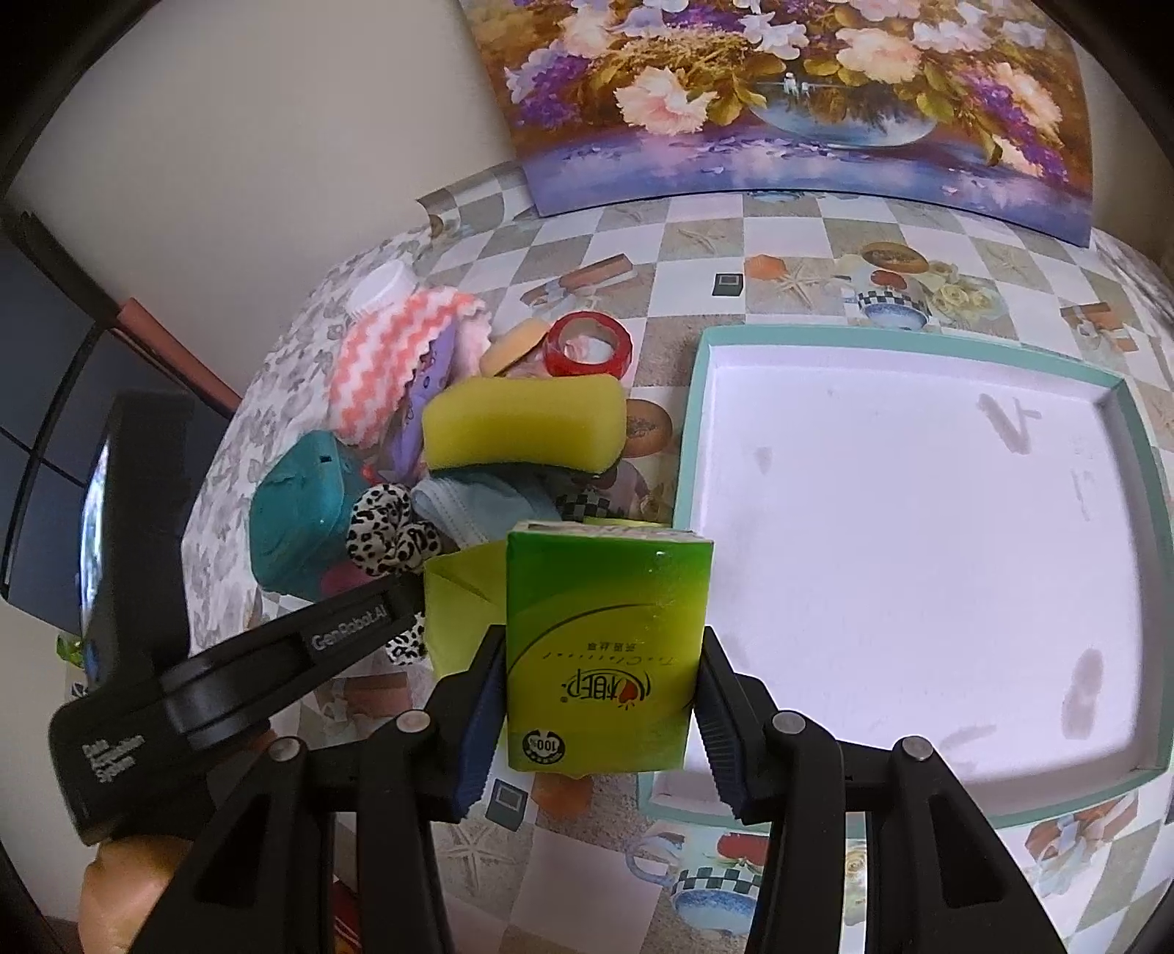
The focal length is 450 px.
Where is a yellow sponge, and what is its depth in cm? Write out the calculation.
Position in the image: (560, 422)
Opposite edges: (422, 423), (625, 423)
Size in pixels = 625 - 422 = 203 px
Real size ≈ 9.6 cm
Depth = focal length · real size / size in pixels = 450 · 9.6 / 203 = 21.3 cm
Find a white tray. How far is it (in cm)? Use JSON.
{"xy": [935, 525], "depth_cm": 17.1}
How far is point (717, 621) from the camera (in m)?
0.19
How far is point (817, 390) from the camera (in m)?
0.22
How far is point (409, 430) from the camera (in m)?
0.25
